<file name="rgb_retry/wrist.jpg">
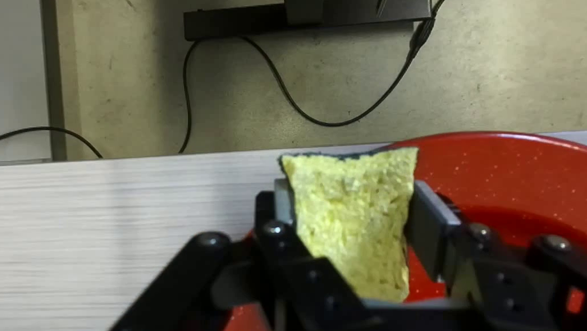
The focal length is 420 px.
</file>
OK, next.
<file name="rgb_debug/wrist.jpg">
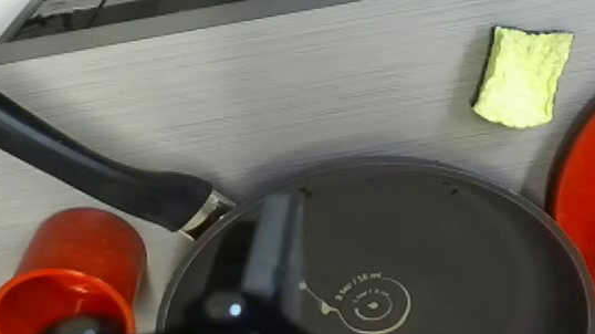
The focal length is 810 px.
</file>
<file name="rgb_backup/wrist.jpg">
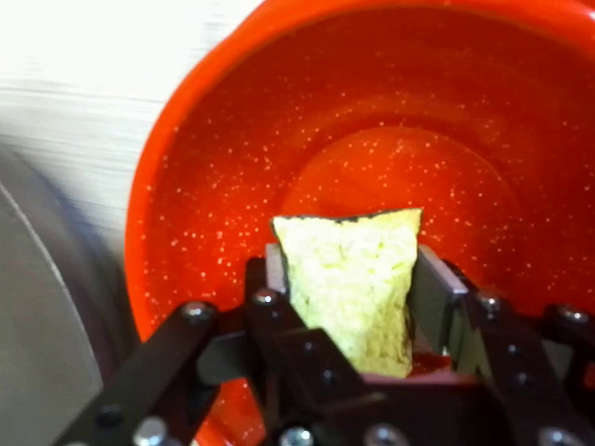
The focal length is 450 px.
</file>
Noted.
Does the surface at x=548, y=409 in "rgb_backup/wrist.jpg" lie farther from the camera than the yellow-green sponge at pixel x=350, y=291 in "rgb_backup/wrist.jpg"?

nope

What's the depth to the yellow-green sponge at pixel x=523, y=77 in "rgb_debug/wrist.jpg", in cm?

52 cm.

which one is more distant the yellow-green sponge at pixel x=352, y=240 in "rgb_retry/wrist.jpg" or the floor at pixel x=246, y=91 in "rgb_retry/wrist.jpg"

The floor lies farther out.

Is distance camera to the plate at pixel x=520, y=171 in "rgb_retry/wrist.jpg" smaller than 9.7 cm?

nope

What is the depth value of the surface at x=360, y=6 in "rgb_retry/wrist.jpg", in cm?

About 101 cm from the camera.

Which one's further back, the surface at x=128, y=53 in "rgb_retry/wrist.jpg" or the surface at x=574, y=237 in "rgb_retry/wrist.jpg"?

Looks like the surface at x=128, y=53 in "rgb_retry/wrist.jpg".

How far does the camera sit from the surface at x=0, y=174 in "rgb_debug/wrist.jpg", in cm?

Depth: 58 cm.

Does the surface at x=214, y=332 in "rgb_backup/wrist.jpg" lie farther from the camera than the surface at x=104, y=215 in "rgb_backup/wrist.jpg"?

nope

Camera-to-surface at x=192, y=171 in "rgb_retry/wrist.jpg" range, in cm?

Maybe 20 cm.

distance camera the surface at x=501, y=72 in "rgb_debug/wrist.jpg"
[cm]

The depth is 52 cm.

